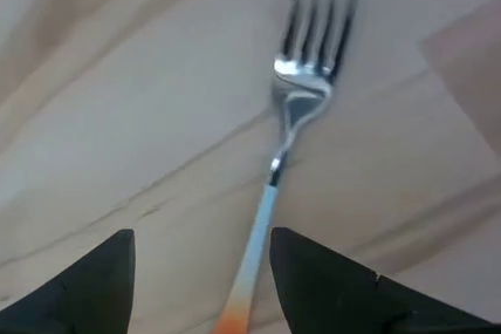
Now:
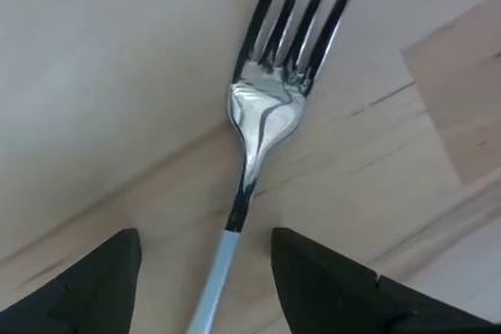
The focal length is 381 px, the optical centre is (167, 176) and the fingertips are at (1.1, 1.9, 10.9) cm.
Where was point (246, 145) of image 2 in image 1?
[284, 124]
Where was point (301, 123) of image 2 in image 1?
[329, 106]
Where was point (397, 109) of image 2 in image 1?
[418, 92]
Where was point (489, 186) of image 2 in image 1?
out of view
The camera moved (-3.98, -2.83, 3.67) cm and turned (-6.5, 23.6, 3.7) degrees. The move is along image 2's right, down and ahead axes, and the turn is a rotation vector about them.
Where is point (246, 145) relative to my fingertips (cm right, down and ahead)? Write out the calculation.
Same point in image 1: (284, 124)
Lens distortion: small
Corrected for the turn = (284, 124) rotated by (6.5, -23.6, -3.7) degrees = (119, 79)
Shift in x = 119 − 246 = -127 px
Pixels from centre = 119 − 167 = -48 px
Depth = (focal length × move right − pixels from centre × move ahead) ÷ shift = (381 × (-3.98) − (-48) × 3.67) ÷ (-127) = (-1516.38 − (-176.16)) ÷ (-127) = -1340.22 ÷ (-127) = 10.6 cm
Right of the camera = (x − centre x) × depth ÷ focal length = (246 − 167) × 10.6 ÷ 381 = 2.2 cm
Down from the camera = (y − centre y) × depth ÷ focal length = (145 − 176) × 10.6 ÷ 381 = -0.9 cm
Offset = (right, down, depth) − fingertips = (2.2, -0.9, 10.6) − (1.1, 1.9, 10.9) = (1.1, -2.8, -0.3) cm
Between the fingers? no
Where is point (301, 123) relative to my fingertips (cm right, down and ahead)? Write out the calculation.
Same point in image 1: (329, 106)
Lens distortion: small
Corrected for the turn = (329, 106) rotated by (6.5, -23.6, -3.7) degrees = (159, 62)
Shift in x = 159 − 301 = -142 px
Pixels from centre = 159 − 167 = -8 px
Depth = (focal length × move right − pixels from centre × move ahead) ÷ shift = (381 × (-3.98) − (-8) × 3.67) ÷ (-142) = (-1516.38 − (-29.36)) ÷ (-142) = -1487.02 ÷ (-142) = 10.5 cm
Right of the camera = (x − centre x) × depth ÷ focal length = (301 − 167) × 10.5 ÷ 381 = 3.7 cm
Down from the camera = (y − centre y) × depth ÷ focal length = (123 − 176) × 10.5 ÷ 381 = -1.5 cm
Offset = (right, down, depth) − fingertips = (3.7, -1.5, 10.5) − (1.1, 1.9, 10.9) = (2.6, -3.4, -0.4) cm
Between the fingers? no
